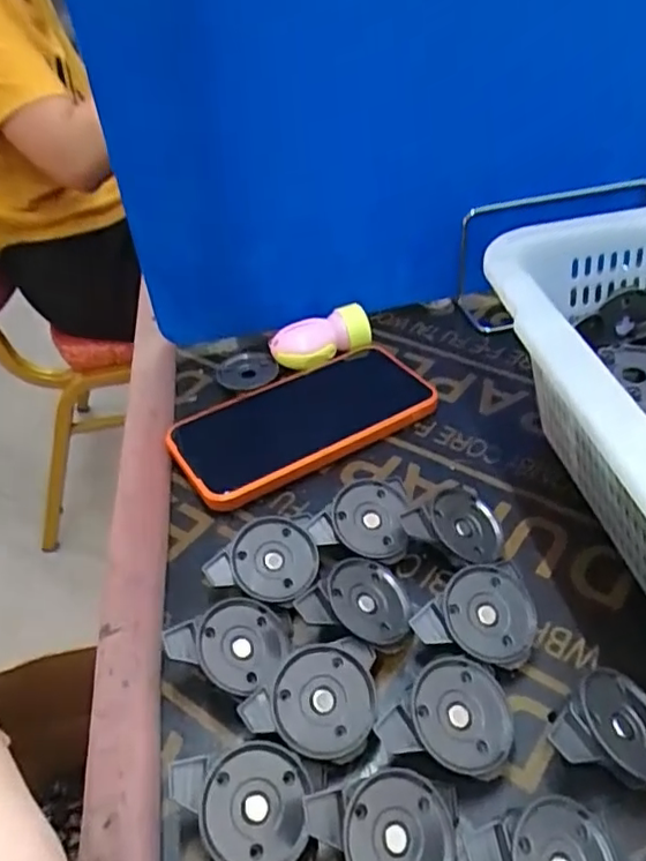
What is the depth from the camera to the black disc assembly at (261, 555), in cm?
33.4
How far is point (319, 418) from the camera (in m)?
0.416
